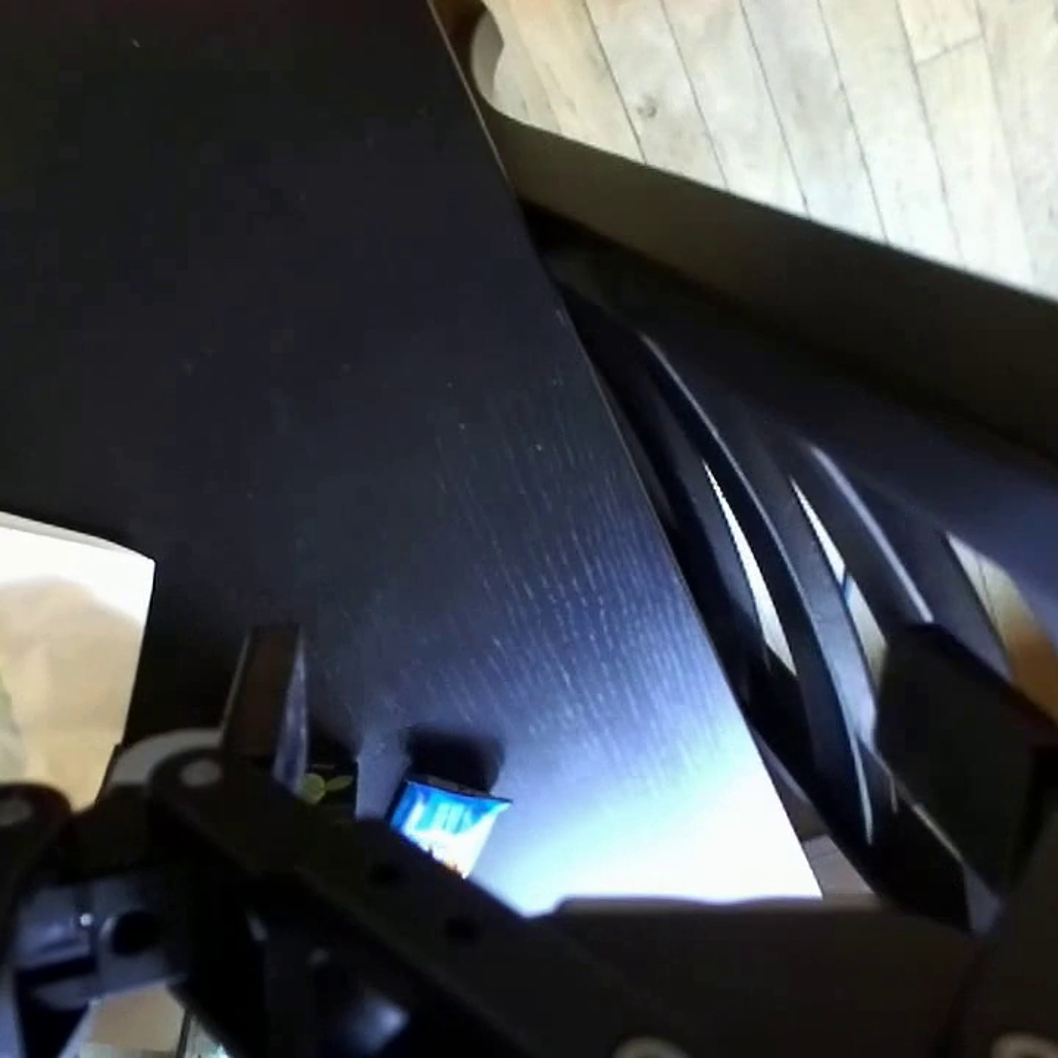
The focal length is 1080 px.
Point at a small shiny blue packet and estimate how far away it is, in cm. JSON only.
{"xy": [443, 817], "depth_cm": 48.8}
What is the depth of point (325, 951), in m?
0.090
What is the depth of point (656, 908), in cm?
9.8
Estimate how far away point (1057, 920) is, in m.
0.085
